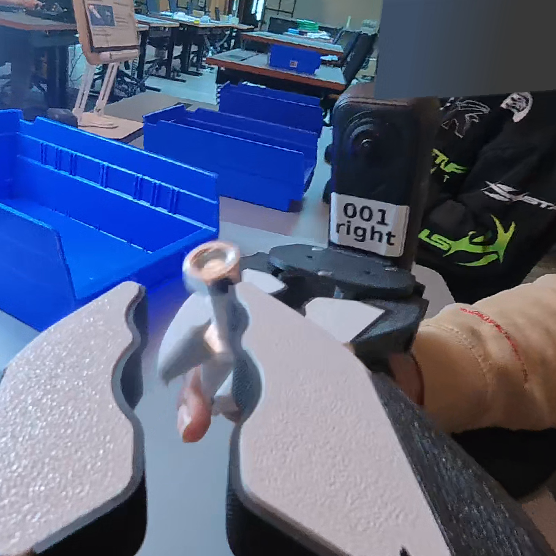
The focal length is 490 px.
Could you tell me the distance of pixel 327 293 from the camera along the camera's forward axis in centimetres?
23.8

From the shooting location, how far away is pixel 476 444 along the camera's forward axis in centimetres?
34.9

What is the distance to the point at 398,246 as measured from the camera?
26.8cm

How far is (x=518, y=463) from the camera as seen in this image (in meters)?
0.349

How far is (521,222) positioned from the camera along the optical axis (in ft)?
3.033

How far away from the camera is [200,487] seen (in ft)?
0.903

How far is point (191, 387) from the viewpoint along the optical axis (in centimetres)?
20.0

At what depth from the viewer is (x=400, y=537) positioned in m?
0.067

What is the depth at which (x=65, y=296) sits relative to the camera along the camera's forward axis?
12.77 inches
